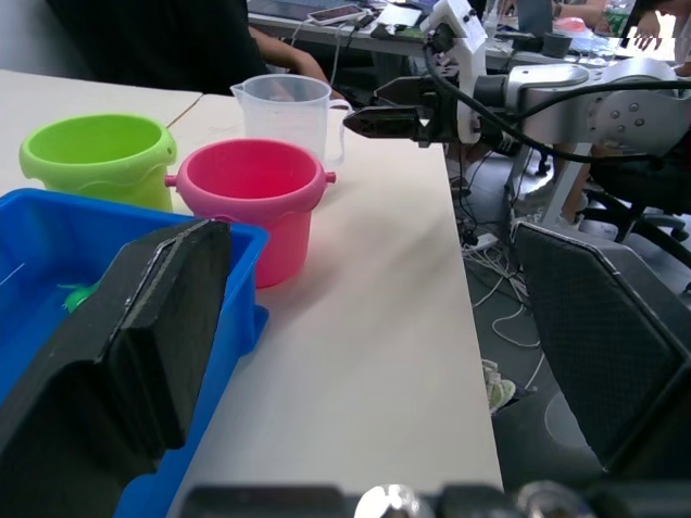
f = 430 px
please estimate depth for the surface at [272, 144]
Use centimeters.
35.5 centimeters
Is the surface at [530, 83] less than 60 centimeters from the camera? Write 1 for yes and 0 for no.
1
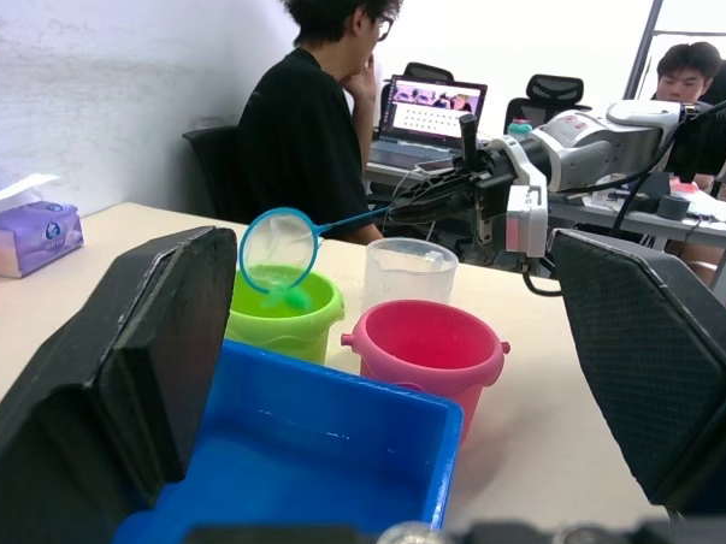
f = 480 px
please estimate depth for the surface at [40, 223]
Use centimeters.
57.2 centimeters
Is the surface at [455, 420] less than 61 centimeters from the camera? Write 1 for yes and 0 for no.
1
